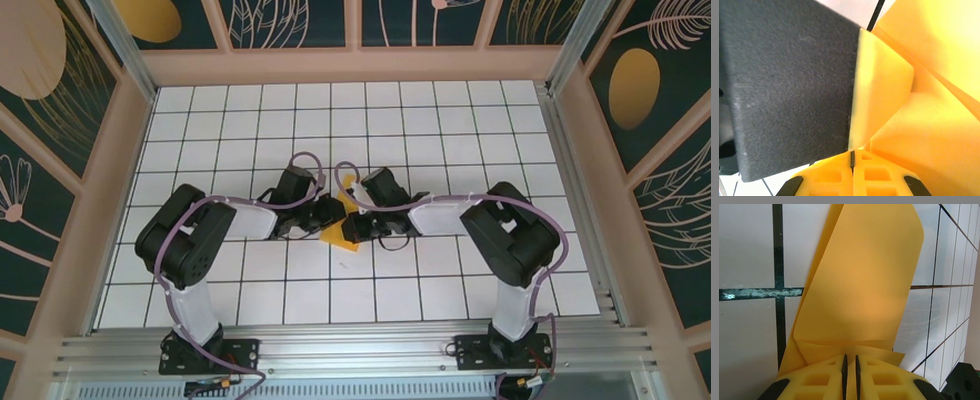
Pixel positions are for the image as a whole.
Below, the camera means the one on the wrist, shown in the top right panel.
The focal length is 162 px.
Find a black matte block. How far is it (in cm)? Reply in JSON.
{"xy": [792, 90], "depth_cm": 4.1}
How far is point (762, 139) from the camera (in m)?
0.044
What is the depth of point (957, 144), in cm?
7.0
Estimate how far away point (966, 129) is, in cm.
6.8
